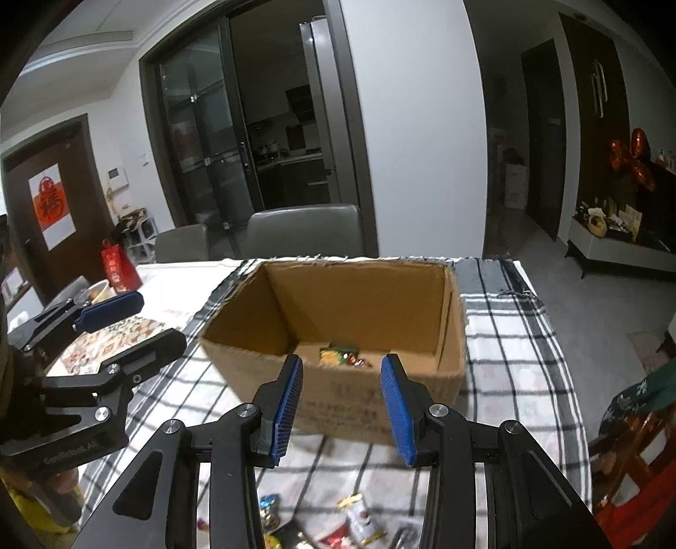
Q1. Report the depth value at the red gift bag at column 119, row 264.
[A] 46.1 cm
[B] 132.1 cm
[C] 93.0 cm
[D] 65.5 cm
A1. D

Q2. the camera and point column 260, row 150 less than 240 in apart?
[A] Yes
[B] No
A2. A

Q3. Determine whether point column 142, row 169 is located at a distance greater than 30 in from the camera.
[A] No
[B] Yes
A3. B

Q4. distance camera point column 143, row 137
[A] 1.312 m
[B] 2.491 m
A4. A

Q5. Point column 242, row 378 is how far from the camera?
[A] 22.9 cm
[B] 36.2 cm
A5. A

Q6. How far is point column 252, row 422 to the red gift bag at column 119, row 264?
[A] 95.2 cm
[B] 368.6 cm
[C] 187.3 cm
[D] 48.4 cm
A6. A

